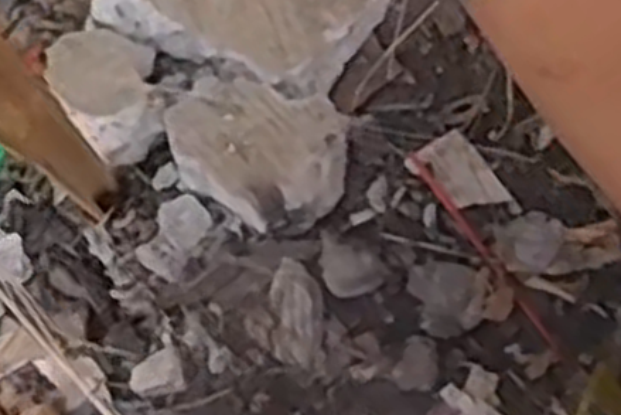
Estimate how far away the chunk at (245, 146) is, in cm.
96.4
